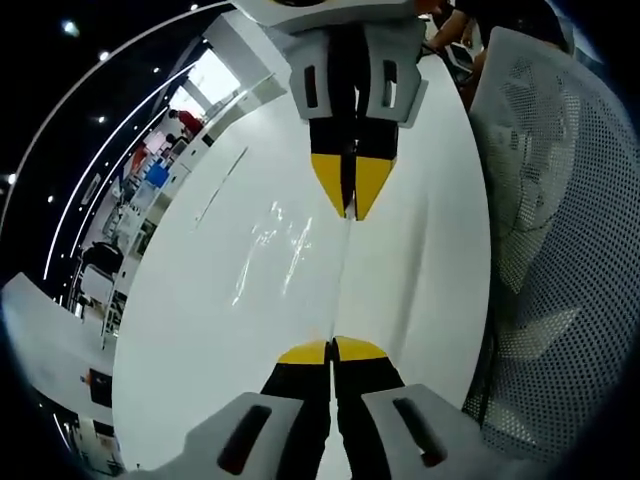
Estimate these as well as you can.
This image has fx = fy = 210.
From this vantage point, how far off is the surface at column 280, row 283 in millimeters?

247 mm

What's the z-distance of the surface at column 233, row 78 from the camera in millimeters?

3623 mm

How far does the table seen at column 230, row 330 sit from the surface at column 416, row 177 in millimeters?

308 mm

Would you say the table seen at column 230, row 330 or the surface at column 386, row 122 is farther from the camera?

The table seen at column 230, row 330

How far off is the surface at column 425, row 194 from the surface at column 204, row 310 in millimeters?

362 mm

